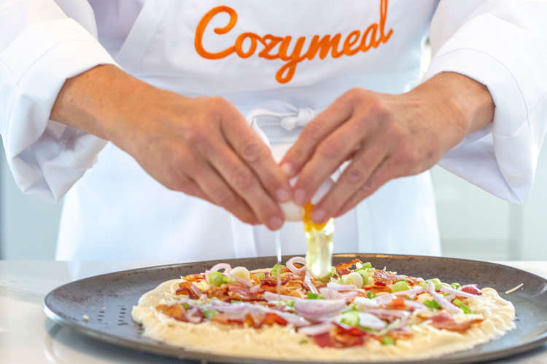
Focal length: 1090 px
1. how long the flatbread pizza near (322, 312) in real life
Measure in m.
about 0.305 m
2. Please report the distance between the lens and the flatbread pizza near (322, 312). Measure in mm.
about 855 mm
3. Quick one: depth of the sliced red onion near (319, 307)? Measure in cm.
about 85.5 cm
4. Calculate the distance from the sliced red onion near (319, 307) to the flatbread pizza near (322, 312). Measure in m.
about 0.005 m
